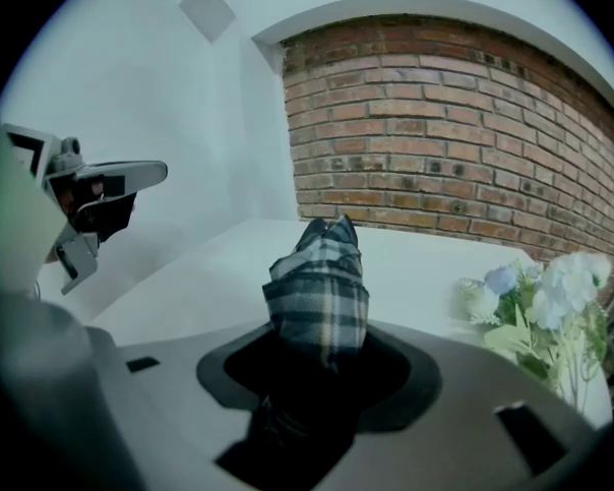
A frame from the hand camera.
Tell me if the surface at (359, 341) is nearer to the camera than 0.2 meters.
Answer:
yes
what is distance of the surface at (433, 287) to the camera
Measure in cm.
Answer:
Depth: 17.0 centimeters.
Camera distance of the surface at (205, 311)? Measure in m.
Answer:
It's 0.184 meters away.
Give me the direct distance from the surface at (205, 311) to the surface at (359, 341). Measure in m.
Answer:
It's about 0.208 meters.
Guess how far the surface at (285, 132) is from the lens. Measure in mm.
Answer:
508 millimeters or so.
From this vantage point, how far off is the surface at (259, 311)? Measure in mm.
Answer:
It's 182 millimeters away.
